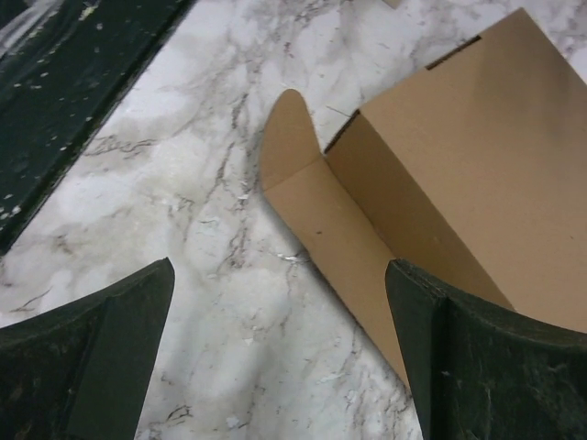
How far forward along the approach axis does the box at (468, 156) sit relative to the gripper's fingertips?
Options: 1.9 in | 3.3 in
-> 3.3 in
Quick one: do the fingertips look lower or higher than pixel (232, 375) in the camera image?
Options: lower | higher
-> higher
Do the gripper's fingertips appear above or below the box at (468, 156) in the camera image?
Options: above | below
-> below
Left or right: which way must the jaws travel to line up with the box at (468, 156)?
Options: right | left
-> right
